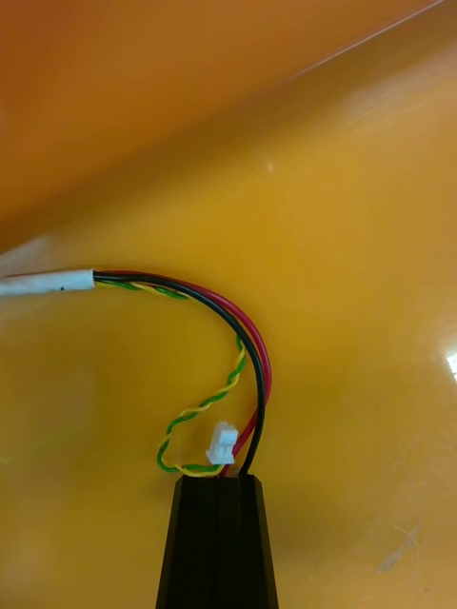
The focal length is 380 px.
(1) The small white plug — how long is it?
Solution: 1.0 cm
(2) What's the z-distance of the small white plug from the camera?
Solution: 9.5 cm
